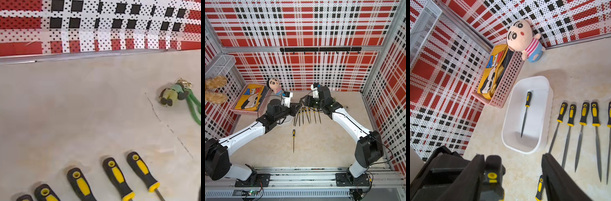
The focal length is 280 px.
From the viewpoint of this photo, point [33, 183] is 39.3 centimetres away.
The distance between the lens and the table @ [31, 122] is 45.2 centimetres.
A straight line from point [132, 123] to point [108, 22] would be 21.5 centimetres long.
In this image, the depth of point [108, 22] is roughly 58.7 centimetres.
